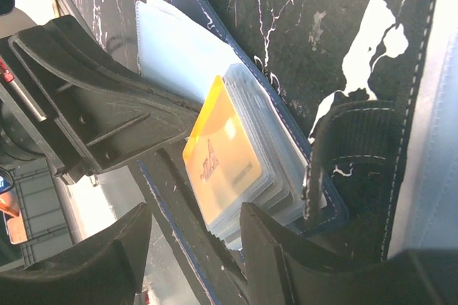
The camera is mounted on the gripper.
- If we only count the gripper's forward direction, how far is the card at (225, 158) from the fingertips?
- about 2.3 centimeters
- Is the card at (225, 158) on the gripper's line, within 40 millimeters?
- yes
